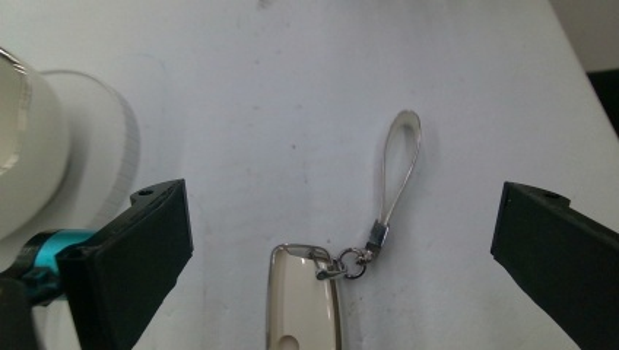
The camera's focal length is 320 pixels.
Tell me the distance from the viewpoint to point (18, 206). Roughly is fine. Reply in plain English.
18 centimetres from the camera.

How far from the camera would you say the fob near (307, 299) is? Roughly is fine. Reply in plain English.
Around 17 centimetres.

Not the pixel distance, the real one: how far is point (5, 235) from the fob near (307, 299)? Roughly is fine. Reply in plain English.
About 19 centimetres.

How far from the camera would you say point (5, 235) is? Roughly is fine. Reply in plain English.
I'd say 19 centimetres.

